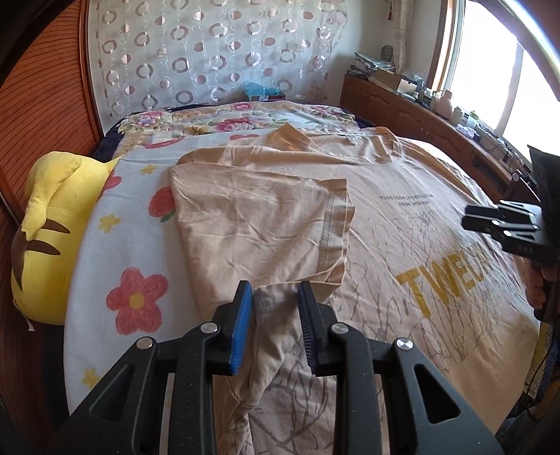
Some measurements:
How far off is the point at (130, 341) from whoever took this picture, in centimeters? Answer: 10.5 cm
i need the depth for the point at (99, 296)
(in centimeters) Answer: 12.0 cm
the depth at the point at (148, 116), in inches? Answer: 35.5 in
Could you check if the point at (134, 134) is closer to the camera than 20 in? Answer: no
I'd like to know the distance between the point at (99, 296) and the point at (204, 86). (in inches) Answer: 75.7 in
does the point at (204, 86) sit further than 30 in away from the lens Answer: yes
